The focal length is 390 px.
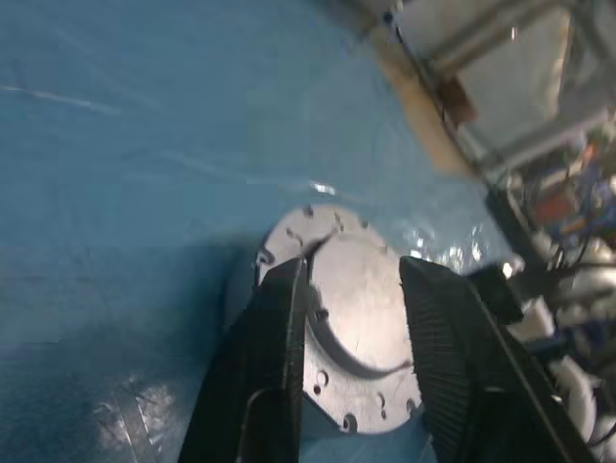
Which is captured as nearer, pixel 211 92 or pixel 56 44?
pixel 56 44

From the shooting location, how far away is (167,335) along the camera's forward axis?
140 mm

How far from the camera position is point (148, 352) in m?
0.132

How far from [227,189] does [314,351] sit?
0.340ft

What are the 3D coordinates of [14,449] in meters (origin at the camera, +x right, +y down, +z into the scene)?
(-0.073, 0.054, 0.094)

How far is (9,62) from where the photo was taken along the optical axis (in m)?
0.141

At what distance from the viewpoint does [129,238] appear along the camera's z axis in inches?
5.73

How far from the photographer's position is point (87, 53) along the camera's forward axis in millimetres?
171

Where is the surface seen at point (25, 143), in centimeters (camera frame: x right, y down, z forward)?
(-9.7, -3.0, 13.1)

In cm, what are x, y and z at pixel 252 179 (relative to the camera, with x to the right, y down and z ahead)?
(-3.2, -3.0, 22.7)

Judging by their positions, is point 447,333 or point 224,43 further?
point 224,43

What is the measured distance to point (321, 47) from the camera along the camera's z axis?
1.496 ft

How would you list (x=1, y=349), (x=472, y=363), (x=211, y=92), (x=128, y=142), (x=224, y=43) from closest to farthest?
(x=472, y=363)
(x=1, y=349)
(x=128, y=142)
(x=211, y=92)
(x=224, y=43)

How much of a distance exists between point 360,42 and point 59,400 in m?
0.640

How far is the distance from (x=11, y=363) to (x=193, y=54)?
199 mm

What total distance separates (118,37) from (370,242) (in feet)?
0.530

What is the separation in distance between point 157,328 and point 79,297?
29 millimetres

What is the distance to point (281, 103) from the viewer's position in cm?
30.3

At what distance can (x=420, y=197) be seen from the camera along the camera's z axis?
500mm

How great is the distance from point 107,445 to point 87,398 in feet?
0.048

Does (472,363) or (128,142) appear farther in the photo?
(128,142)

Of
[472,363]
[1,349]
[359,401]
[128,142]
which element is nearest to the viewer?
[472,363]

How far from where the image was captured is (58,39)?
16.2cm
